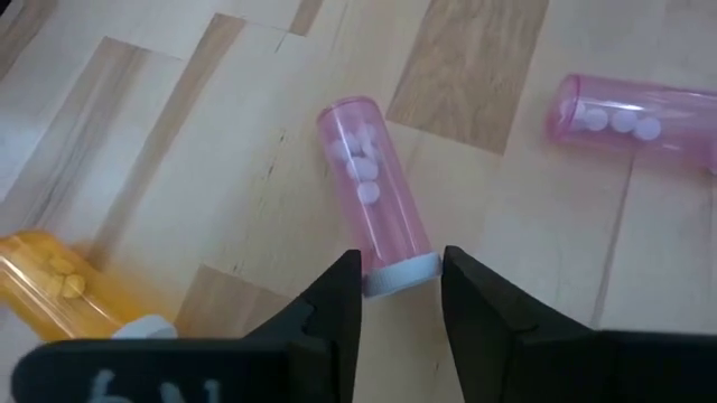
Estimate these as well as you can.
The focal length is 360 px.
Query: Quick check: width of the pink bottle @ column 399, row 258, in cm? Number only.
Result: 2.3
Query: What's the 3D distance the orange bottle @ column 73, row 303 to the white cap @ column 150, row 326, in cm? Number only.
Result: 2.8
